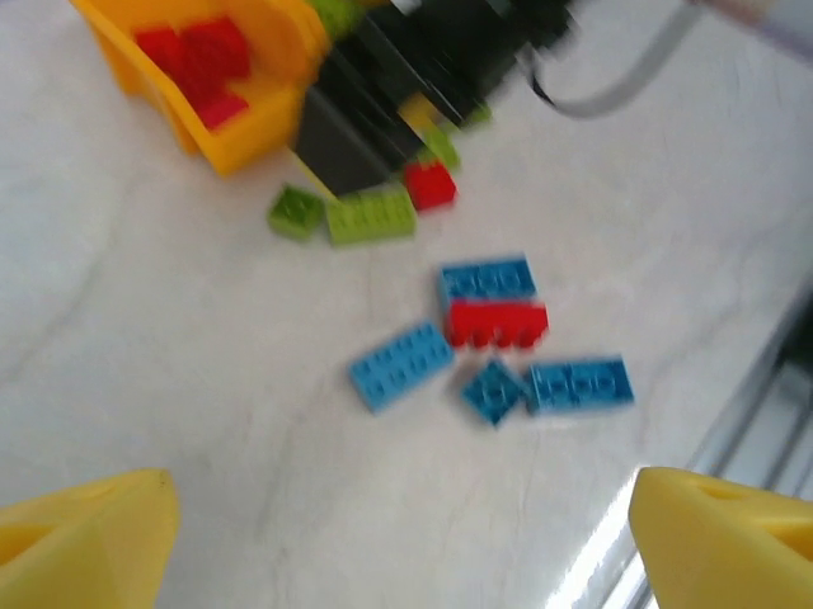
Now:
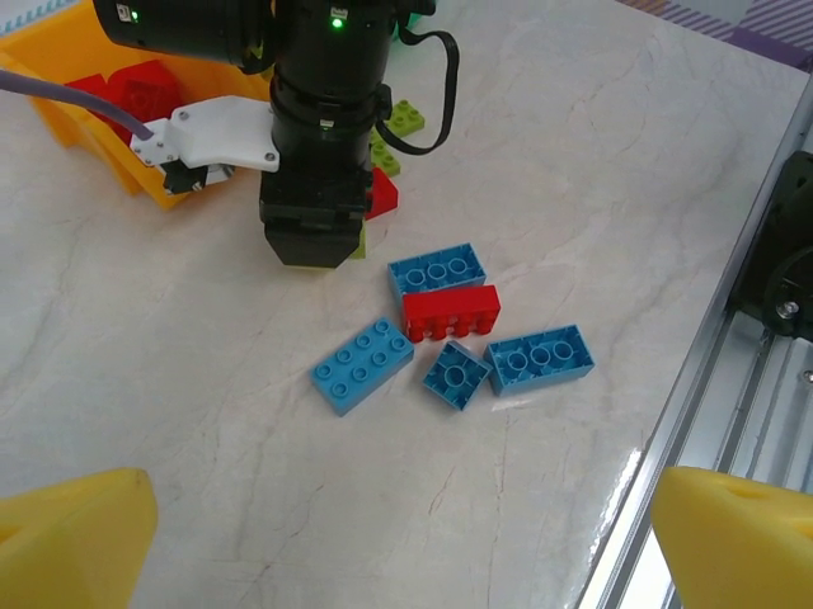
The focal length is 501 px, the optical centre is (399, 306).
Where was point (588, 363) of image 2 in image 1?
[628, 396]
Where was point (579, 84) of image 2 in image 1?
[657, 99]
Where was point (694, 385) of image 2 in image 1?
[731, 434]
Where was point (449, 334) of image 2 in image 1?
[491, 346]
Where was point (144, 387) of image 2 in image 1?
[183, 356]
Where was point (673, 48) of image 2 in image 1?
[763, 72]
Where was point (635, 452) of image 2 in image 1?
hidden
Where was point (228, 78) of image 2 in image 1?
[301, 48]
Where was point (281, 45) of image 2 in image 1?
moved
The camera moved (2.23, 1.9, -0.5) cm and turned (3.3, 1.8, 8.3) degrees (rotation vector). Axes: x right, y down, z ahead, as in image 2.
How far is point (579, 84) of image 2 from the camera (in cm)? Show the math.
Same point in image 1: (657, 99)
Lens distortion: small
With the camera's turn undone = (657, 99) rotated by (-3.3, -1.8, -8.3) degrees = (603, 102)
Parallax in x = 603 − 579 = 24 px
Pixels from centre = 603 − 399 = 204 px
Depth = (focal length × move right − pixels from centre × move ahead) ÷ parallax = (501 × 2.23 − 204 × (-0.5)) ÷ 24 = (1117.23 − (-102)) ÷ 24 = 1219.23 ÷ 24 = 50.8 cm
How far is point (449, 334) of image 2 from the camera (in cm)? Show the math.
Same point in image 1: (491, 346)
Lens distortion: small
With the camera's turn undone = (491, 346) rotated by (-3.3, -1.8, -8.3) degrees = (482, 362)
Parallax in x = 482 − 449 = 33 px
Pixels from centre = 482 − 399 = 83 px
Depth = (focal length × move right − pixels from centre × move ahead) ÷ parallax = (501 × 2.23 − 83 × (-0.5)) ÷ 33 = (1117.23 − (-41.5)) ÷ 33 = 1158.73 ÷ 33 = 35.1 cm
